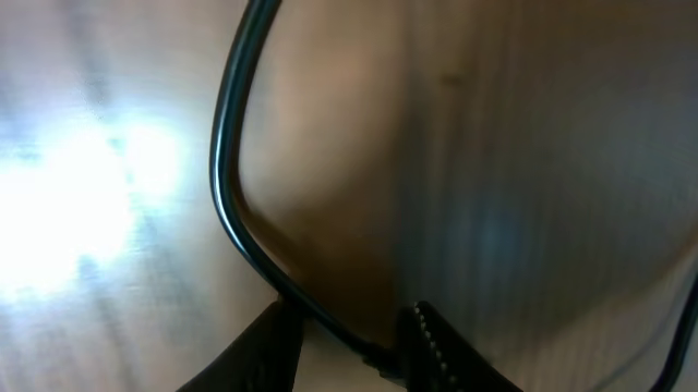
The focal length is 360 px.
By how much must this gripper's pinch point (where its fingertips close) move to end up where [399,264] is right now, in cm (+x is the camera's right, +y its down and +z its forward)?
(1.5, -1.4, 0.7)

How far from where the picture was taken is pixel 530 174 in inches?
4.03

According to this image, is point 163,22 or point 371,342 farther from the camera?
point 371,342

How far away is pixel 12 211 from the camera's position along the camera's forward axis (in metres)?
0.08

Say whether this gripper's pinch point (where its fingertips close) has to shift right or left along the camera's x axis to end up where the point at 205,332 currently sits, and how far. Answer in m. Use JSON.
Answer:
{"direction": "left", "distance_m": 0.039}

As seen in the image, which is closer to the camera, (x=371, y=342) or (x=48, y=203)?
(x=48, y=203)

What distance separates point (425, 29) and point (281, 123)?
0.136 feet

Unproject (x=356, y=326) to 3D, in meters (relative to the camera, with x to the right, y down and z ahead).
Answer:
(0.001, 0.039, 0.105)

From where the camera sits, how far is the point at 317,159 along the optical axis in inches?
3.51

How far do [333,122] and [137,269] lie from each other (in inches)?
2.41

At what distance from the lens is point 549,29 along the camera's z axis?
0.300 ft

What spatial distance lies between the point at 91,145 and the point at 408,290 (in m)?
0.09

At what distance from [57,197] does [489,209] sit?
0.359ft

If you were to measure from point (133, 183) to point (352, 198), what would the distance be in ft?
0.17

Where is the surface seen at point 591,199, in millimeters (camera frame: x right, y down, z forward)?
(75, 1, 109)

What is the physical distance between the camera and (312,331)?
0.336 ft

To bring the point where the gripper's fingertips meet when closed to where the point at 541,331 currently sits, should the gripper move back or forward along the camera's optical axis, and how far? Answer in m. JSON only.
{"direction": "forward", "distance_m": 0.026}

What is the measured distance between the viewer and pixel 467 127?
9.5cm

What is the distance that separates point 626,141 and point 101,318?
0.15 m

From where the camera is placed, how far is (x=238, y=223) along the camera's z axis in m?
0.09

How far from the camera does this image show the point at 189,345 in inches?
3.80

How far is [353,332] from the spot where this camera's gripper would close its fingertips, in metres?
0.01

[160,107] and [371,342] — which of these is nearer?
[160,107]

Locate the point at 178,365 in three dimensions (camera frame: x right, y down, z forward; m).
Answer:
(-0.048, 0.047, 0.098)

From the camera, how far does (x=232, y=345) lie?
69 millimetres
